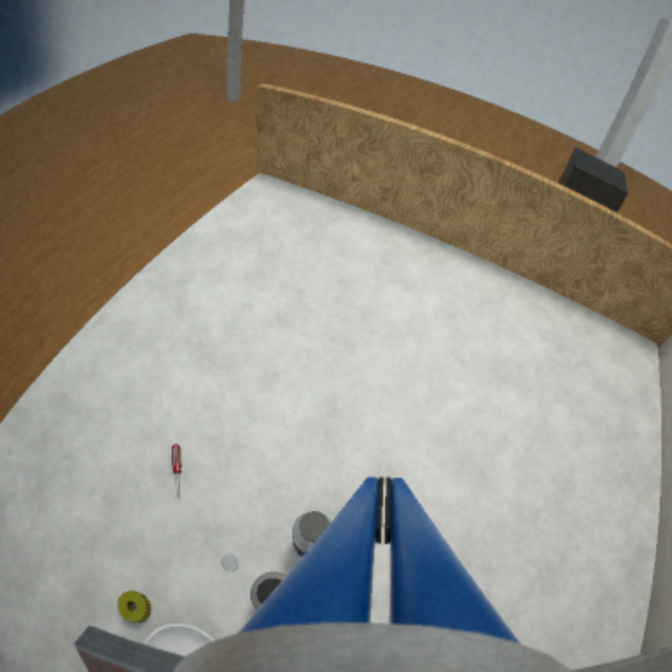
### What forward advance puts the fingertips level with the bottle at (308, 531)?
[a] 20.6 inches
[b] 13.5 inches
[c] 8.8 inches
c

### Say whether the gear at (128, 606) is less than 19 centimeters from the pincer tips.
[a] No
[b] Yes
a

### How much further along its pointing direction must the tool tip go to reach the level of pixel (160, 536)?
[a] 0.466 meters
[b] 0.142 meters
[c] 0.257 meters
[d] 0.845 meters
c

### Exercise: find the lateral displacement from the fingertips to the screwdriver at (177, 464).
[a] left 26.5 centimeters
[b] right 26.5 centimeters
a

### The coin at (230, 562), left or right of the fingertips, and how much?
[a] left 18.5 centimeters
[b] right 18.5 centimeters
a

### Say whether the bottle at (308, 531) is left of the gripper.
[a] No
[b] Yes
b

